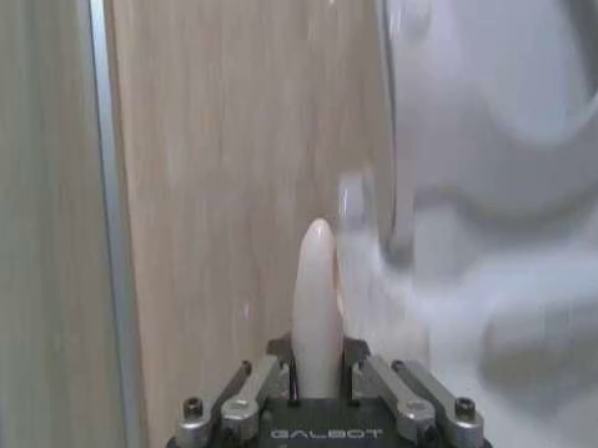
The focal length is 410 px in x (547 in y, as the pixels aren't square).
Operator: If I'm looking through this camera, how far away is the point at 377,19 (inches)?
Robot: 18.2 in.
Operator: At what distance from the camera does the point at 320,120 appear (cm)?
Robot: 75.4 cm.
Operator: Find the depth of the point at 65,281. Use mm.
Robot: 639 mm.
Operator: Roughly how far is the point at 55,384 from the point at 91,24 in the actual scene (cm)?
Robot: 44.9 cm.
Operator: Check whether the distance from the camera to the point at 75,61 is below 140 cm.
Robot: Yes.
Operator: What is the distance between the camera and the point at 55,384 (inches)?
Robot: 24.0 in.
